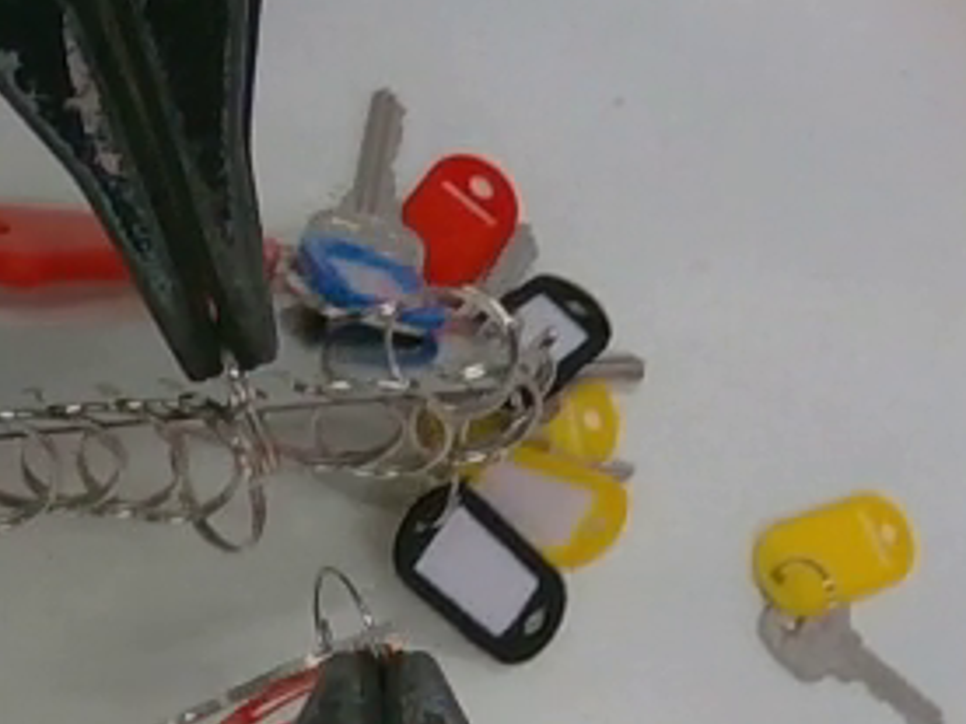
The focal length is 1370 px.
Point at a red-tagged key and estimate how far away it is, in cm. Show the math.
Position in the image: (460, 204)
Opposite edges: (420, 181), (496, 258)
Size in the image = √((496 − 420)² + (258 − 181)²) = 108 px
True size ≈ 2.3 cm
Distance = focal length × true size ÷ size in the image = 1370 × 2.3 ÷ 108 = 29.2 cm
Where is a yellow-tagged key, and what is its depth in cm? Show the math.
Position in the image: (834, 554)
Opposite edges: (817, 508), (851, 604)
Size in the image = √((851 − 817)² + (604 − 508)²) = 102 px
True size ≈ 2.3 cm
Distance = focal length × true size ÷ size in the image = 1370 × 2.3 ÷ 102 = 30.9 cm
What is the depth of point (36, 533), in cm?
23.8
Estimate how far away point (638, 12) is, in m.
0.331
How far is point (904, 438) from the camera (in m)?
0.331
